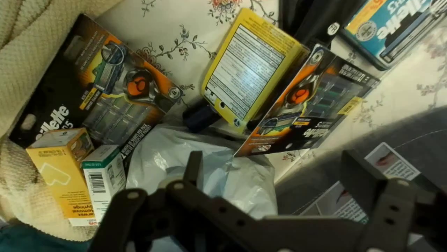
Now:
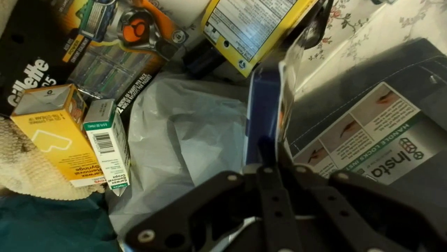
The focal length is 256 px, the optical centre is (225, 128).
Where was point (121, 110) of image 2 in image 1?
[124, 156]
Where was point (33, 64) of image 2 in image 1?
[57, 110]
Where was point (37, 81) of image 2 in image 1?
[59, 124]
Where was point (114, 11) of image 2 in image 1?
[121, 70]
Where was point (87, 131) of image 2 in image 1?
[84, 169]
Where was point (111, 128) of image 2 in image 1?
[105, 169]
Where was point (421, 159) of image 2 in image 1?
hidden
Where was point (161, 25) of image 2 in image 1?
[159, 82]
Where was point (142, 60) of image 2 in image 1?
[144, 112]
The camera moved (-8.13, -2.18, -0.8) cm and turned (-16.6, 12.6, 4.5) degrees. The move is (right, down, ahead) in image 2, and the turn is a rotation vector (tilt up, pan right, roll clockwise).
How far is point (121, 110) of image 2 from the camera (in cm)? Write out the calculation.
In image 1: (124, 156)
Lens distortion: small
With the camera's turn undone = (124, 156) rotated by (16.6, -12.6, -4.5) degrees = (50, 91)
Parallax in x = 50 - 121 = -71 px
Pixels from centre = 50 - 225 = -175 px
Depth = (focal length * move right - pixels from centre * move ahead) / parallax = (256 * (-8.13) - (-175) * (-0.8)) / (-71) = (-2081.28 - 140) / (-71) = -2221.28 / (-71) = 31.3 cm
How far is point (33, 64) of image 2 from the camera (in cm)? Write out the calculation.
In image 1: (57, 110)
Lens distortion: small
With the camera's turn undone = (57, 110) rotated by (16.6, -12.6, -4.5) degrees = (-60, 39)
Parallax in x = -60 - 33 = -93 px
Pixels from centre = -60 - 225 = -285 px
Depth = (focal length * move right - pixels from centre * move ahead) / parallax = (256 * (-8.13) - (-285) * (-0.8)) / (-93) = (-2081.28 - 228) / (-93) = -2309.28 / (-93) = 24.8 cm
